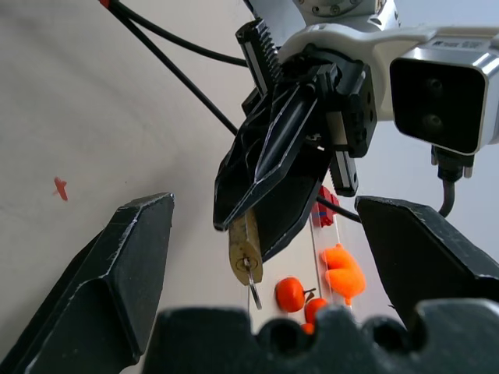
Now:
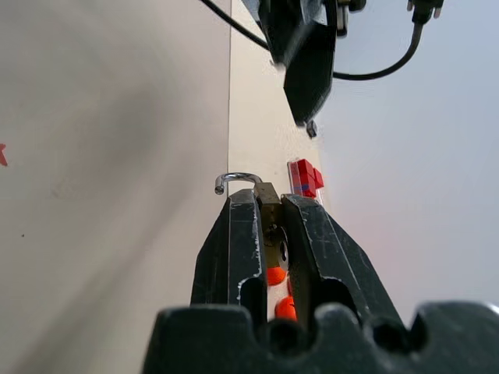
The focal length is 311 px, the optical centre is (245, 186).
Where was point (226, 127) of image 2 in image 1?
hidden
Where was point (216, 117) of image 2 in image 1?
hidden
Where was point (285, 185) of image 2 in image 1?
hidden
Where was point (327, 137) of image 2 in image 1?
hidden
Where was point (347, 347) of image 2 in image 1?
on the gripper
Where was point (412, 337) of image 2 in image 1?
on the gripper
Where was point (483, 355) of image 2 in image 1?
on the gripper
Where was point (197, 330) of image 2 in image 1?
on the gripper
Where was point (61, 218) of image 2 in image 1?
hidden
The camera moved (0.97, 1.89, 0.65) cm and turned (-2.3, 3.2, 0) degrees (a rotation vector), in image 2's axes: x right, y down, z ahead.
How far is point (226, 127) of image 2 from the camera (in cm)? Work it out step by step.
Match in image 1: hidden, so can't triangulate
Estimated depth ≈ 38.2 cm
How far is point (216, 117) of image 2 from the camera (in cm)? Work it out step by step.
Match in image 1: hidden, so can't triangulate
Estimated depth ≈ 36.6 cm
